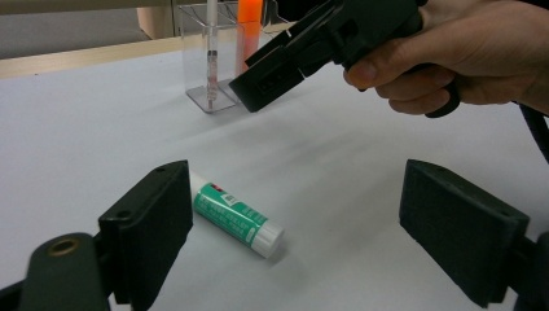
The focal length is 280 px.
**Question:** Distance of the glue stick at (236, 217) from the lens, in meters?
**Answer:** About 0.210m.

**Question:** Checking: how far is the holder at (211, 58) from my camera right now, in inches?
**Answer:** Roughly 11.2in from the viewpoint.

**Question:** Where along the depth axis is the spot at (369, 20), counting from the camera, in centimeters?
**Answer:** It's roughly 13.9cm from the lens.

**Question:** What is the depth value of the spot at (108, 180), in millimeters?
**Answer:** It's roughly 242mm from the lens.

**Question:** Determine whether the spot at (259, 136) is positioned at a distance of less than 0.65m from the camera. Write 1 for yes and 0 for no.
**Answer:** 1

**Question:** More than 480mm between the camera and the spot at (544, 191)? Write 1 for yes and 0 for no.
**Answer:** 0

